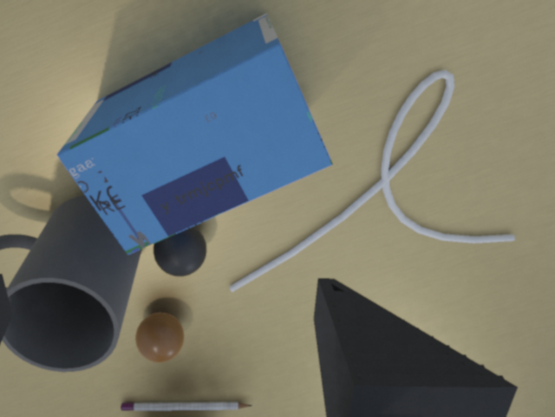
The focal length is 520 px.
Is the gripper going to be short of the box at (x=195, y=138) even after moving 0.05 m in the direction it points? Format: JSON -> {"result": true}
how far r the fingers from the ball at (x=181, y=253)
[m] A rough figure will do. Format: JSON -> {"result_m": 0.20}
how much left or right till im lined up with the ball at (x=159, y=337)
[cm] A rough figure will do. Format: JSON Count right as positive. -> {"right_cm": -4}
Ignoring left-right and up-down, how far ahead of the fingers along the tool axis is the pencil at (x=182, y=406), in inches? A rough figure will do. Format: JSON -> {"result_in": 8}
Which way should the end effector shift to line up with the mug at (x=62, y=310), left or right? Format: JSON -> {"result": "left"}
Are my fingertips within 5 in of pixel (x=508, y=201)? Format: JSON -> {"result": false}
